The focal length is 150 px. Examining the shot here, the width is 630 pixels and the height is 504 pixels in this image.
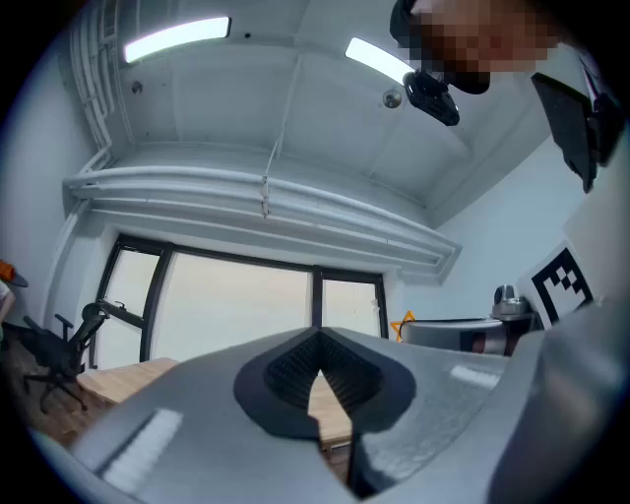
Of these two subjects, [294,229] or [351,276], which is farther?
[351,276]

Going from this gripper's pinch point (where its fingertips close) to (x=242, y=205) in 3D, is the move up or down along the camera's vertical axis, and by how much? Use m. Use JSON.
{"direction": "up", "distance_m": 0.424}

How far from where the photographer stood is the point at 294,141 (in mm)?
1546

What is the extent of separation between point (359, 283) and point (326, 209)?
100.5cm

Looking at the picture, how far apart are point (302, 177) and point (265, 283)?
124.2 centimetres

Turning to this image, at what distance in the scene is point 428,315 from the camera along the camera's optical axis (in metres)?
1.55

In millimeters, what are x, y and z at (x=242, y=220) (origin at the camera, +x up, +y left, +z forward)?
(304, 682, 1277)

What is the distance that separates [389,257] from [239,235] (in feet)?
5.31

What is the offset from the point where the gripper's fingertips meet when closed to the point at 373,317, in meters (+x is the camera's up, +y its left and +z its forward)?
(-0.718, -0.671, 1.513)

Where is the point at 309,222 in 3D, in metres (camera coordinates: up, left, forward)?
(0.270, 0.062, 1.326)

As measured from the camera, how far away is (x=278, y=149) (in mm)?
1520

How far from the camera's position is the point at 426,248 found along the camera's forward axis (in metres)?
1.65

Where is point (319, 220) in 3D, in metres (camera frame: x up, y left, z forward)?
(0.275, -0.025, 1.227)

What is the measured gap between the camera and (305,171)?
1.67 m

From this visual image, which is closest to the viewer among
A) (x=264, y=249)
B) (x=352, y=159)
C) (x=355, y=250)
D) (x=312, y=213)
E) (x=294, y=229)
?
(x=312, y=213)

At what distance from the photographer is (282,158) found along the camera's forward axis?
164.7 cm

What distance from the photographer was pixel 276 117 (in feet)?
4.21

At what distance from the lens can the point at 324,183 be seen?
1.68m

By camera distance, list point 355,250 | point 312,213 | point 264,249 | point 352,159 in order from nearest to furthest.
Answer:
point 312,213
point 264,249
point 355,250
point 352,159

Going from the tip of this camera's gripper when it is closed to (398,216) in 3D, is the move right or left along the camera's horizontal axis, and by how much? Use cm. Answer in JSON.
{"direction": "right", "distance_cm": 72.6}

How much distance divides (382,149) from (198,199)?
2.09 meters

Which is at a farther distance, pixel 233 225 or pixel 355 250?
pixel 355 250

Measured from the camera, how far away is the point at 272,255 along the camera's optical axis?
1400mm

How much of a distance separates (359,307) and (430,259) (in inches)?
55.15

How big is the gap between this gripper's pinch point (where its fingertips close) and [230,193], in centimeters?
120.9

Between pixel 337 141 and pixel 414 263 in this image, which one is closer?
pixel 337 141

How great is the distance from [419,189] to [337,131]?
1.65m
